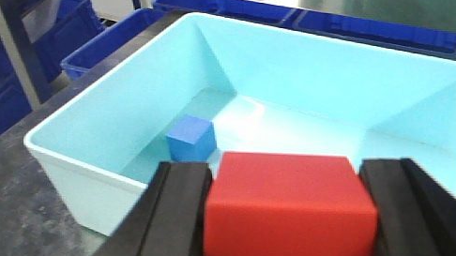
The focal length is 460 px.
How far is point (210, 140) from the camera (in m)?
0.473
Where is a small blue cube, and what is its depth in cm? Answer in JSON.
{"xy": [190, 138], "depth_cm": 44.9}
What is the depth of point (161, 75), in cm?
49.7
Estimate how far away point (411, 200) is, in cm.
9.7
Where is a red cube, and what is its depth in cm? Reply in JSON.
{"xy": [288, 207], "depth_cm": 9.2}
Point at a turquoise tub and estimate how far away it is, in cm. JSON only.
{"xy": [68, 138], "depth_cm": 40.3}
